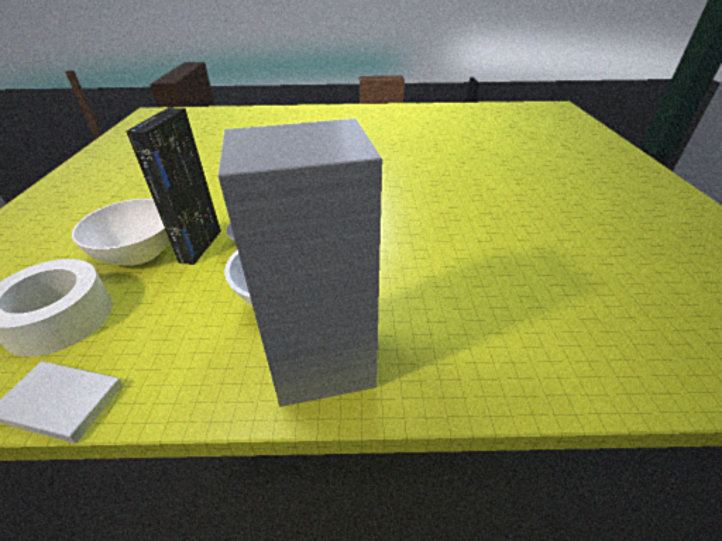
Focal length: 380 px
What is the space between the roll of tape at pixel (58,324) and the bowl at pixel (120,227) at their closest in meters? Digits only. 0.019
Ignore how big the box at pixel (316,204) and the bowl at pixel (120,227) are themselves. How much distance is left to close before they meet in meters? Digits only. 0.233
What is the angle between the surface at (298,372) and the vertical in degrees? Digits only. 0
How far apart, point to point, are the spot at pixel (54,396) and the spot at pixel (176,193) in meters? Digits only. 0.260
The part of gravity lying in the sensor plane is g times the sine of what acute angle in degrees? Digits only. 50
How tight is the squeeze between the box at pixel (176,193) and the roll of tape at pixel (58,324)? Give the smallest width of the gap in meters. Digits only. 0.094
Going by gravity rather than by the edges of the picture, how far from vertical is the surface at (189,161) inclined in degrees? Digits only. 0
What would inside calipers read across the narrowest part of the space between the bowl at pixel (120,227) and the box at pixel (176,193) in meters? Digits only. 0.008
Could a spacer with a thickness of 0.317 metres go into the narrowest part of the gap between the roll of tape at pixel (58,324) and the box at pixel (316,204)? no
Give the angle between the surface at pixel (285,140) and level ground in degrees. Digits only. 0
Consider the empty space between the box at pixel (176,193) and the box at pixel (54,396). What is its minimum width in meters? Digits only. 0.194
